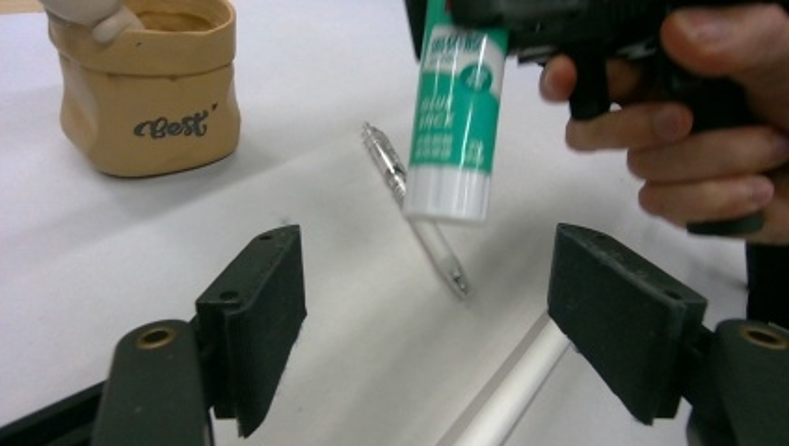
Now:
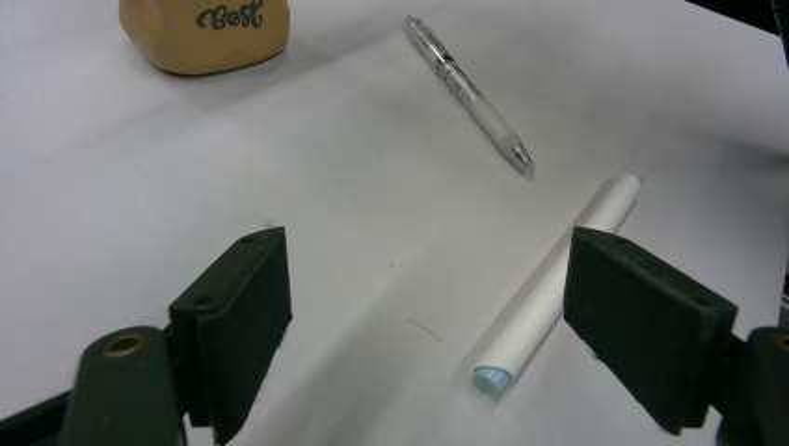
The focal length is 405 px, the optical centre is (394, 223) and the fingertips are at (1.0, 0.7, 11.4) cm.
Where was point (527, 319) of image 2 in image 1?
out of view
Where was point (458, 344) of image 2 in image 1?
out of view
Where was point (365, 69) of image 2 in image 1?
[314, 175]
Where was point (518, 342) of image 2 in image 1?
out of view
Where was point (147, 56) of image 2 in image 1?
[85, 159]
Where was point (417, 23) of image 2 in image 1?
[373, 130]
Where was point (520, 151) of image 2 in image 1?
[458, 275]
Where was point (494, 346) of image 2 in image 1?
out of view
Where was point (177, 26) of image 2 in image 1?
[114, 136]
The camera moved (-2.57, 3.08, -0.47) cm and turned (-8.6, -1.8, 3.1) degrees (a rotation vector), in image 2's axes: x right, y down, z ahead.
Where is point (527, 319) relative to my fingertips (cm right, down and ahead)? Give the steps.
Same point in image 1: out of view, so can't triangulate
Depth by eye ≈ 15.3 cm
Right of the camera = (x − centre x) × depth ÷ focal length = (527 − 394) × 15.3 ÷ 405 = 5.0 cm
Down from the camera = (y − centre y) × depth ÷ focal length = (319 − 223) × 15.3 ÷ 405 = 3.6 cm
From the fingertips = (right, down, depth) − fingertips = (5.0, 3.6, 15.3) − (1.0, 0.7, 11.4) = (4.0, 2.9, 3.9) cm
Is that point where the fingertips would close? no
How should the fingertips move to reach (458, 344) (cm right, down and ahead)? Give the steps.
Same point in image 1: out of view, so can't triangulate
Depth by eye ≈ 15.0 cm
Right of the camera = (x − centre x) × depth ÷ focal length = (458 − 394) × 15.0 ÷ 405 = 2.4 cm
Down from the camera = (y − centre y) × depth ÷ focal length = (344 − 223) × 15.0 ÷ 405 = 4.5 cm
From the fingertips = (right, down, depth) − fingertips = (2.4, 4.5, 15.0) − (1.0, 0.7, 11.4) = (1.4, 3.8, 3.6) cm
Is that point where the fingertips would close? no
